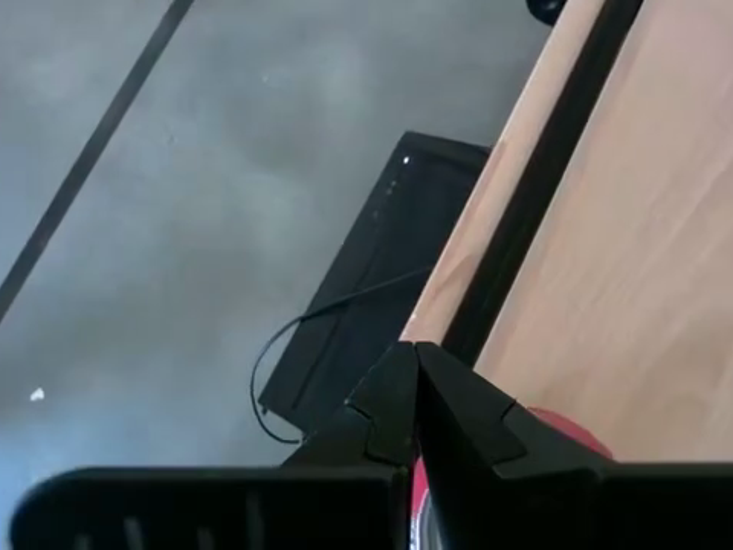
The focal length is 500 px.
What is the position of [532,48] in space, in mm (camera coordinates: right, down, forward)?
(414, -566, 1230)

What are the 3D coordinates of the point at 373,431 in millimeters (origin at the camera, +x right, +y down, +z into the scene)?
(1, 21, 66)

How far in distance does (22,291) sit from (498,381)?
1.579m

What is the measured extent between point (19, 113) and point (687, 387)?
6.413 feet

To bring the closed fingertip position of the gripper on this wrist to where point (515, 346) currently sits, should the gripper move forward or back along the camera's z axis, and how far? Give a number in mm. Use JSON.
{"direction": "forward", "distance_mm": 134}

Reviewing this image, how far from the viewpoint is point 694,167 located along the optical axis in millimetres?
246

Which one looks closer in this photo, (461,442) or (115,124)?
(461,442)

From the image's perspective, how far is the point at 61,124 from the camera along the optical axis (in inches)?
60.67

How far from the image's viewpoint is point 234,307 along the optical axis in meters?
1.247

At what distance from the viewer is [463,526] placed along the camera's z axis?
0.070m

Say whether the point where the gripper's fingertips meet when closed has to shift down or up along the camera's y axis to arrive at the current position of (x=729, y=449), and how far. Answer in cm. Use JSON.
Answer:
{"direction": "down", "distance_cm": 5.7}

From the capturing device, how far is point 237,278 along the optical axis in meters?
1.266

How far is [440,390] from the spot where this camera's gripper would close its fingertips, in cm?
2.9

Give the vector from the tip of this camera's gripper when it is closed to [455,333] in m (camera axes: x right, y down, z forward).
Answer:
(0.038, 0.013, 0.165)

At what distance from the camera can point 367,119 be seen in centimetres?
129.2

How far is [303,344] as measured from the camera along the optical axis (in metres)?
0.688

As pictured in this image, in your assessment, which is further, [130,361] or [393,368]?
[130,361]

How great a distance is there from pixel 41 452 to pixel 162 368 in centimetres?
40.1

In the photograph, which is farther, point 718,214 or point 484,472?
point 718,214

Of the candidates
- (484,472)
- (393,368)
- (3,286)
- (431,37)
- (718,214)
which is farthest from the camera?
(3,286)

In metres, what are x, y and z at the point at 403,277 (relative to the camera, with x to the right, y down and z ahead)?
(0.050, 0.003, 0.656)

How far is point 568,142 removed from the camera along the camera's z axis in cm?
27.6

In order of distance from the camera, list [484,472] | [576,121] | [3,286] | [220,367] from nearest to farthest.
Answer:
[484,472] < [576,121] < [220,367] < [3,286]

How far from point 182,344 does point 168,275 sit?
0.193m

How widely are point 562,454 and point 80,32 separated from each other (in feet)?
6.609

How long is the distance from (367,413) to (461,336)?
0.205 m

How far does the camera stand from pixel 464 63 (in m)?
1.265
